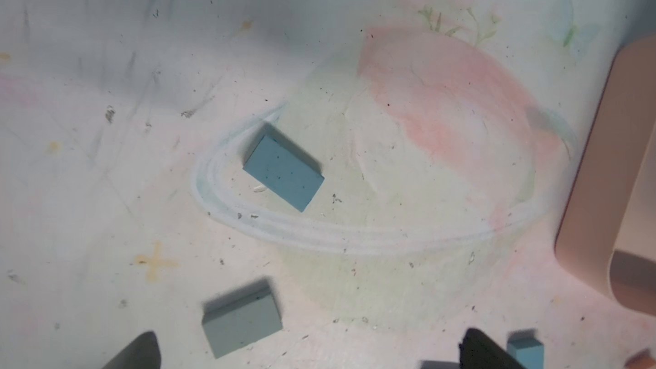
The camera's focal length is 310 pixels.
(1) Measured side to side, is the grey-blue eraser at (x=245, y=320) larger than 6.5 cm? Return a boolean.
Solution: false
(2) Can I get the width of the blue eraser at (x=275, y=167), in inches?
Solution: 1.0 in
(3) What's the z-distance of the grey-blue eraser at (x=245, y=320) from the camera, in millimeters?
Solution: 189 mm
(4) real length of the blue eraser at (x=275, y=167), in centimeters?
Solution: 4.5 cm
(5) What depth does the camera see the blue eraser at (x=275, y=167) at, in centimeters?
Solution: 18.4 cm
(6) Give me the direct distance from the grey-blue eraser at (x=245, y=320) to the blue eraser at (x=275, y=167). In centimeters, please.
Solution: 9.1 cm
